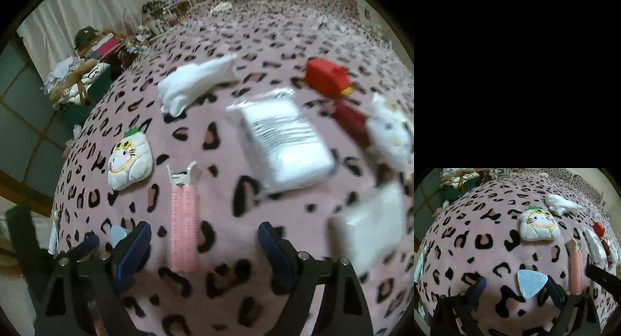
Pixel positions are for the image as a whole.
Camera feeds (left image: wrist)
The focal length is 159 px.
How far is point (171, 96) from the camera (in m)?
0.189
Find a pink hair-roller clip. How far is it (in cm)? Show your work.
Pixel: (183, 227)
Opposite edges: (170, 217), (198, 217)
Size in pixels = 198 − 170 = 28 px
Actual size ≈ 2.5 cm
Depth = focal length × actual size / size in pixels = 159 × 2.5 / 28 = 14.2 cm
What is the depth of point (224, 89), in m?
0.198
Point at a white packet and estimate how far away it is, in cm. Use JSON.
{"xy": [287, 144], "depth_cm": 11.2}
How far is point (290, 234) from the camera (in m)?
0.116
